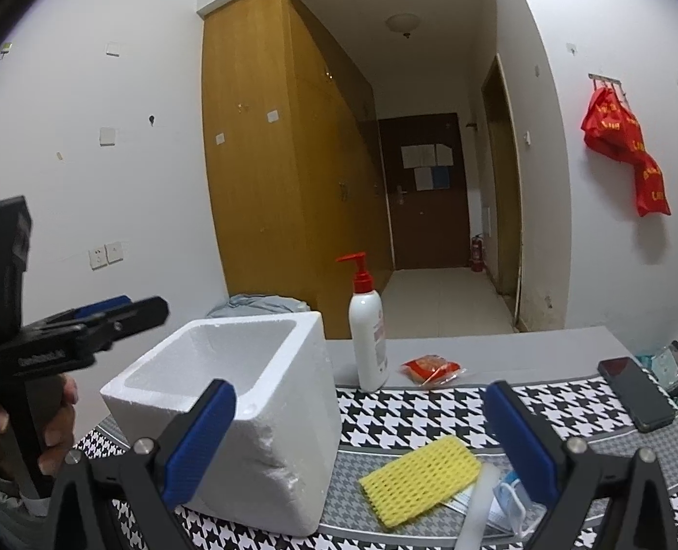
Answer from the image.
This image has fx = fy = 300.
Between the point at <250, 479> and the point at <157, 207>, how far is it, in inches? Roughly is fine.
Approx. 57 inches
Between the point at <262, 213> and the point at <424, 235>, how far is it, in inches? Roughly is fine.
Approx. 107 inches
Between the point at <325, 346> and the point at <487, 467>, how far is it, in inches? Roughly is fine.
Approx. 8 inches
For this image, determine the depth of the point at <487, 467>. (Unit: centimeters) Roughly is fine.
Approx. 22 centimeters
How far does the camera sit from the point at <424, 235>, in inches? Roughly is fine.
Approx. 149 inches
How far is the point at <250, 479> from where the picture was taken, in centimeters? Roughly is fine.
Approx. 17 centimeters
